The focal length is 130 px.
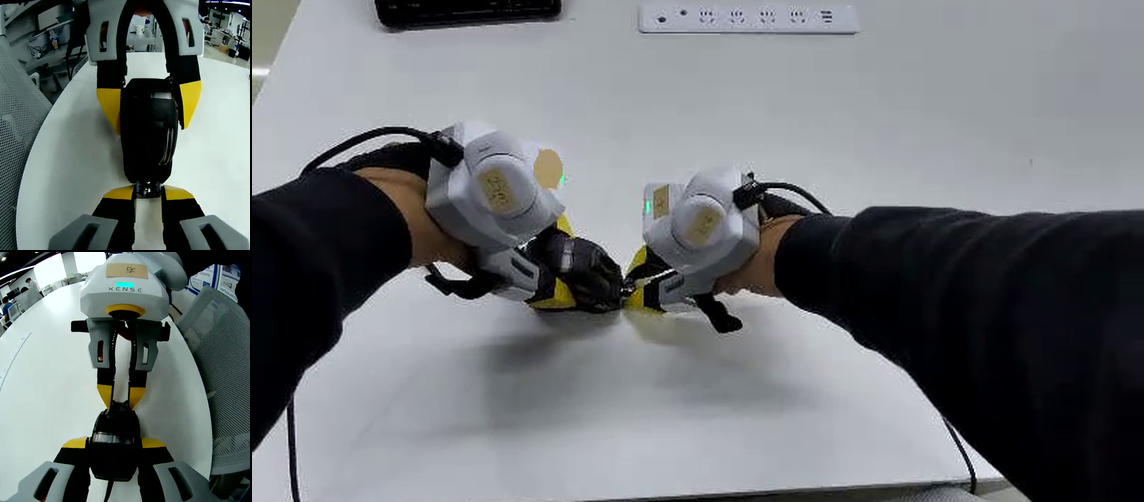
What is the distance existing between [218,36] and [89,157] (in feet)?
17.17

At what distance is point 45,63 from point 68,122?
1119mm

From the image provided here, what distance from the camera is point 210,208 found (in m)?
0.10

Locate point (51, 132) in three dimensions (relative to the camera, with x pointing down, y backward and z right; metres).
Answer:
(0.012, -0.190, -0.123)

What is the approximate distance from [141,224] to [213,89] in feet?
0.94

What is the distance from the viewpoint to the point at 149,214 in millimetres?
105

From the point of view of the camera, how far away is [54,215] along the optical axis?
0.350ft

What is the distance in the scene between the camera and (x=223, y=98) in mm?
211

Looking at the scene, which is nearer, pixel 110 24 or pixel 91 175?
pixel 110 24

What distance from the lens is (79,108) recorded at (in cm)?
22.1

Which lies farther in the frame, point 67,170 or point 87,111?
point 87,111

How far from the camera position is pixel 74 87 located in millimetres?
276

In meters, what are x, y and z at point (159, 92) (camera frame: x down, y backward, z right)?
(-0.024, -0.091, 0.025)

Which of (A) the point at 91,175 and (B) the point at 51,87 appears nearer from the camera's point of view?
(A) the point at 91,175

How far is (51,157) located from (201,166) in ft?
0.65

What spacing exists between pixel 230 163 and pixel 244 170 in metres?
0.03

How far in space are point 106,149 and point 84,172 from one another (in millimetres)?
41

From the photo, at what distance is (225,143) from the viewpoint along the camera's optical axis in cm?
14.4

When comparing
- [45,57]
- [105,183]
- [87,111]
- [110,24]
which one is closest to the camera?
[110,24]

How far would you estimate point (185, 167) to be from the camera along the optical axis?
0.437 ft

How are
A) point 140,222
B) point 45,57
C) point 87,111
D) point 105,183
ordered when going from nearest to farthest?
point 140,222 < point 105,183 < point 87,111 < point 45,57

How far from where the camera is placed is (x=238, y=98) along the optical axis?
0.681ft

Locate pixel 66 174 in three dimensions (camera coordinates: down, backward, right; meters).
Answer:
(0.060, -0.142, -0.075)
